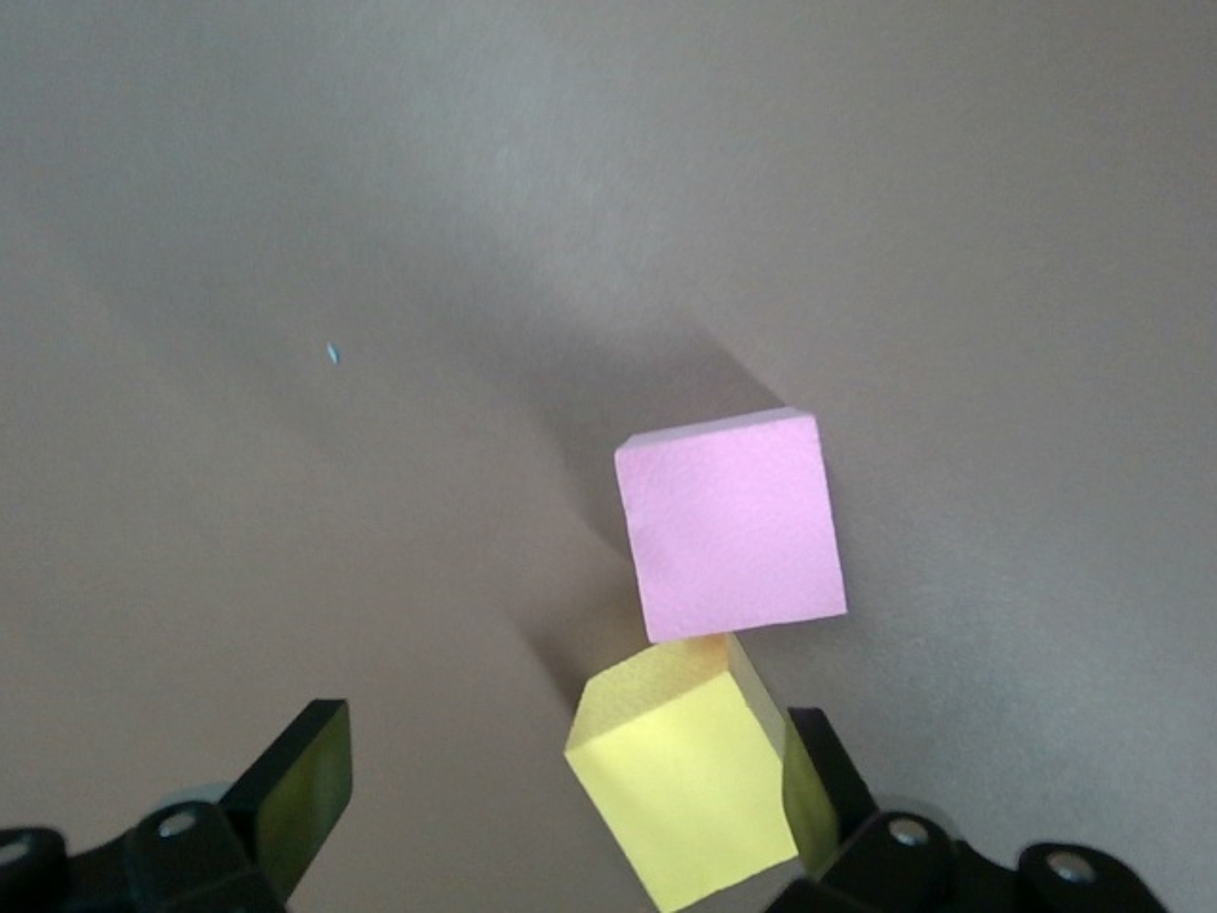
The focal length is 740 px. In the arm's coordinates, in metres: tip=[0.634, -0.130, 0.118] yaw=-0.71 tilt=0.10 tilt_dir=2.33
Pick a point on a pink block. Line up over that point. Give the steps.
Pink block: at (729, 512)
Spot straight below the gripper: (618, 599)
Error right in the picture ≈ 0.039 m
Error up in the picture ≈ 0.043 m
Picture right, in the arm's axes = (cos(yaw), sin(yaw)) = (cos(-0.71), sin(-0.71)) = (0.758, -0.652)
Picture up, in the arm's axes = (-sin(yaw), cos(yaw)) = (0.652, 0.758)
Move = error right * picture right + error up * picture up = 0.039 * (0.758, -0.652) + 0.043 * (0.652, 0.758) = (0.058, 0.007) m
Target = tip + move = (0.634, -0.130) + (0.058, 0.007) = (0.692, -0.123) m
Length of the move = sqrt(0.058^2 + 0.007^2) = 0.058 m
Lined up already (within 0.02 m)? 0.058 >= 0.02, so no
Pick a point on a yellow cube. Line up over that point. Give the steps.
Yellow cube: at (674, 746)
Spot straight below the gripper: (618, 599)
Error right in the picture ≈ 0.023 m
Error up in the picture ≈ -0.032 m
Picture right, in the arm's axes = (cos(yaw), sin(yaw)) = (cos(-0.71), sin(-0.71)) = (0.758, -0.652)
Picture up, in the arm's axes = (-sin(yaw), cos(yaw)) = (0.652, 0.758)
Move = error right * picture right + error up * picture up = 0.023 * (0.758, -0.652) + (-0.032) * (0.652, 0.758) = (-0.003, -0.039) m
Target = tip + move = (0.634, -0.130) + (-0.003, -0.039) = (0.631, -0.169) m
Length of the move = sqrt((-0.003)^2 + (-0.039)^2) = 0.039 m
Lined up already (within 0.02 m)? 0.039 >= 0.02, so no
